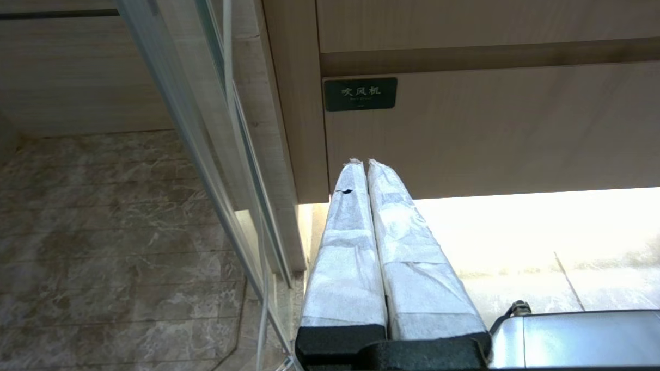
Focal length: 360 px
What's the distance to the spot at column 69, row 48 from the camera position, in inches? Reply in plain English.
The spot at column 69, row 48 appears at a camera distance of 35.0 inches.
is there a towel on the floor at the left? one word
No
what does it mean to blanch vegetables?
boil briefly, then chill in ice water
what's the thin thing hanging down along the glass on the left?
a white cord
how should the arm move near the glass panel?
Move slowly and keep clear of the panel so you don't knock or scratch it.
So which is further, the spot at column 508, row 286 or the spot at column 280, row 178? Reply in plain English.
Checking the spot at column 508, row 286 against the spot at column 280, row 178, the farther from the camera turns out to be the spot at column 508, row 286.
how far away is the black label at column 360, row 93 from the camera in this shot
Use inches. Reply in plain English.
The black label at column 360, row 93 has a depth from the camera of 19.2 inches.
